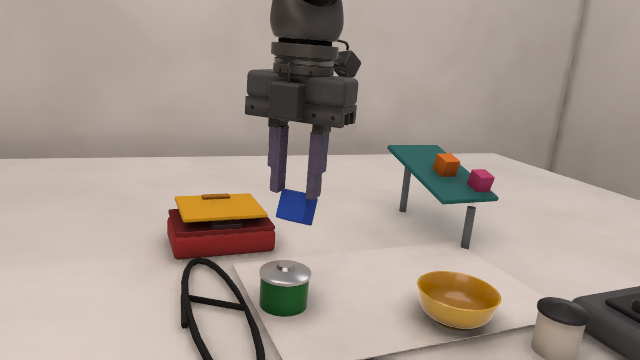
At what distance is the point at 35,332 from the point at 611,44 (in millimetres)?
2145

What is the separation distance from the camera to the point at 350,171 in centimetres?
143.9

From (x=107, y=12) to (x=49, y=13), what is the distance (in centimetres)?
14.6

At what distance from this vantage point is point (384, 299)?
27.64 inches

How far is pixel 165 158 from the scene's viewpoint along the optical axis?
1.41 meters

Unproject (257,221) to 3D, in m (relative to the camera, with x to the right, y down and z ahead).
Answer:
(-0.108, 0.072, 0.840)

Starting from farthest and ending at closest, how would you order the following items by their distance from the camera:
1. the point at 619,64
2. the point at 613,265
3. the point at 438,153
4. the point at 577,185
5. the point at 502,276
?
the point at 619,64, the point at 577,185, the point at 438,153, the point at 613,265, the point at 502,276

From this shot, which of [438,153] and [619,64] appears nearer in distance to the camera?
[438,153]

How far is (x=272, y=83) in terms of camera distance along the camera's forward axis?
1.566 feet

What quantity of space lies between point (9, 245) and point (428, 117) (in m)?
1.49

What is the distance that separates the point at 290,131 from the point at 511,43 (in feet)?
3.23

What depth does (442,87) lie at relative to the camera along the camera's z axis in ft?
6.16

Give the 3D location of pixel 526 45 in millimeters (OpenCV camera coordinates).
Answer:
(843, -549, 1979)

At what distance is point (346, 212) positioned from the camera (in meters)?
1.08

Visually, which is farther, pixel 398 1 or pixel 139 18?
pixel 398 1

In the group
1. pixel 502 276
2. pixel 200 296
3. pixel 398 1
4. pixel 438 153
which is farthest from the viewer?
pixel 398 1

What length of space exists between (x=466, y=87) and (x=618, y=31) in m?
0.63

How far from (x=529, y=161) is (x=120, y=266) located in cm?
189.9

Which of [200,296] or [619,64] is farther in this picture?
[619,64]

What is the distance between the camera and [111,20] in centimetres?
138.2

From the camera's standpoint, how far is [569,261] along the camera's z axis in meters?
0.91

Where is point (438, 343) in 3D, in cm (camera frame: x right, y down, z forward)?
(14.8, 20.5, 60.7)

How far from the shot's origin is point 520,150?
212.6cm
